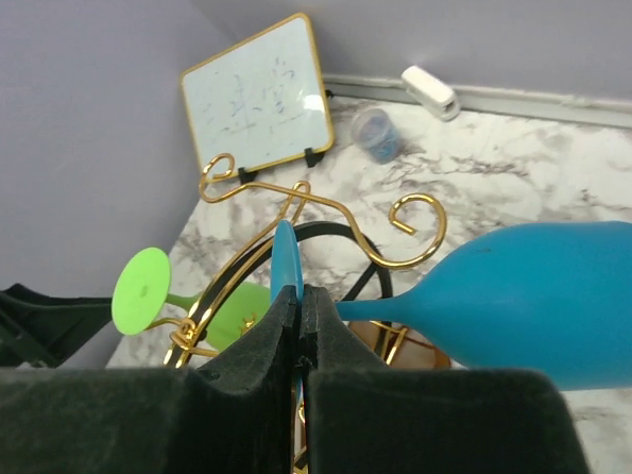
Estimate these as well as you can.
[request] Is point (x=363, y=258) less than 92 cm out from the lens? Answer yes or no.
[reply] yes
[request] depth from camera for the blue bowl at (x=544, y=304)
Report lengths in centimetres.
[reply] 16.1 cm
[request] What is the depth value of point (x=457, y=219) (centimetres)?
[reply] 51.2 cm
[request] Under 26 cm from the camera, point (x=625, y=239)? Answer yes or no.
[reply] yes
